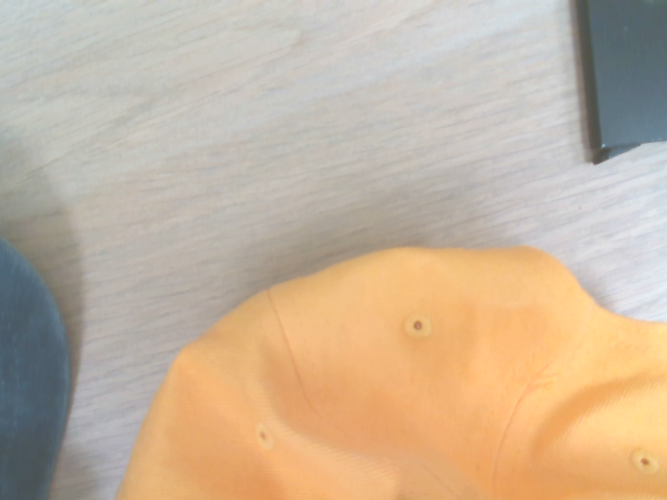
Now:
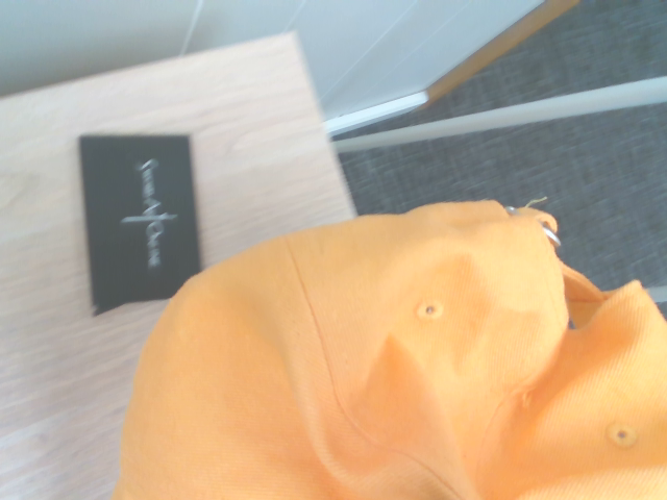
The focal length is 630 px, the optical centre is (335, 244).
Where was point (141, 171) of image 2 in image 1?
out of view
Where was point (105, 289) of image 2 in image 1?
[610, 118]
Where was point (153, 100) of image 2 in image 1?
out of view
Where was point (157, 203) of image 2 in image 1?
out of view
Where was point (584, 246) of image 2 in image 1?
out of view
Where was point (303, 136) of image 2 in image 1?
out of view
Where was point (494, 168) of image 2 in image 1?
out of view
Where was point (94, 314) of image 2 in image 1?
[592, 160]
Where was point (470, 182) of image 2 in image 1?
out of view
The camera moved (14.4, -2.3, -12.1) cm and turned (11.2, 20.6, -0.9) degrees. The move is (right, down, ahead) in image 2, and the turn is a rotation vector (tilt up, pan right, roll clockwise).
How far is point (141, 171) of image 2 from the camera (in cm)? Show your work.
Same point in image 1: out of view, so can't triangulate
Estimated depth ≈ 38.1 cm
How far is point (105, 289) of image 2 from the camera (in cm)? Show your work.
Same point in image 1: (610, 118)
Lens distortion: small
Without the rotation = (610, 118) rotated by (-11.2, -20.6, 0.9) degrees = (366, 251)
Disparity in x = 366 - 105 = 261 px
Pixels from centre = 366 - 335 = 31 px
Depth = (focal length * move right - pixels from centre * move ahead) / disparity = (630 * 14.4 - 31 * (-12.1)) / 261 = (9072 - (-375.1)) / 261 = 9447.1 / 261 = 36.2 cm
